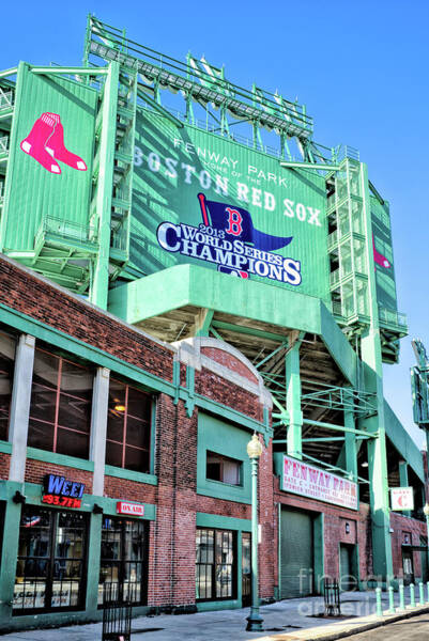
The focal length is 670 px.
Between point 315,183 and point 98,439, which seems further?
point 315,183

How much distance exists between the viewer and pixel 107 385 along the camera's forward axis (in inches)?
765

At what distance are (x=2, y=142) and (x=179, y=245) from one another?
488 inches

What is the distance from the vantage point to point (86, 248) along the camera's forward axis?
37312mm

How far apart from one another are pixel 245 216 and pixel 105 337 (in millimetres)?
29049

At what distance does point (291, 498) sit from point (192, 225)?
67.9 feet

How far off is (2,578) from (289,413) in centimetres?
2650

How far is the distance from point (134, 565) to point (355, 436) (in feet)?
103

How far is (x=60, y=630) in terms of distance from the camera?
15539 millimetres

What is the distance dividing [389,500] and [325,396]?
9.21 m

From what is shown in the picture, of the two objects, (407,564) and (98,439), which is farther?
(407,564)

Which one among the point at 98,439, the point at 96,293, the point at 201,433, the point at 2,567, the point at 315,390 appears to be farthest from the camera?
the point at 315,390

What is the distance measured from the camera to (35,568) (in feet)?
52.6

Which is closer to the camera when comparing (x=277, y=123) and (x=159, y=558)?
(x=159, y=558)

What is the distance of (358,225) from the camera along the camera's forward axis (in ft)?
170

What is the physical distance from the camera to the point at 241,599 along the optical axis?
24.4 meters

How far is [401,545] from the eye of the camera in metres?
50.0

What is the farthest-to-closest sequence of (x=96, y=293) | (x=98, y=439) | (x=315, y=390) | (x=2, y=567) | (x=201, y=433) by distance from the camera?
(x=315, y=390)
(x=96, y=293)
(x=201, y=433)
(x=98, y=439)
(x=2, y=567)

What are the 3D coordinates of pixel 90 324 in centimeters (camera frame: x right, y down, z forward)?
(-355, 11, 1906)

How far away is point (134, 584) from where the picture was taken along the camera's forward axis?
1945 cm

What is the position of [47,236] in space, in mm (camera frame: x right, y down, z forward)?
(-8952, -4505, 35719)

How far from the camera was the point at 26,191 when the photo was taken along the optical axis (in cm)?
3784

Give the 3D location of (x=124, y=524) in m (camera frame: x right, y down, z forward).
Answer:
(-2.64, 5.98, 19.53)
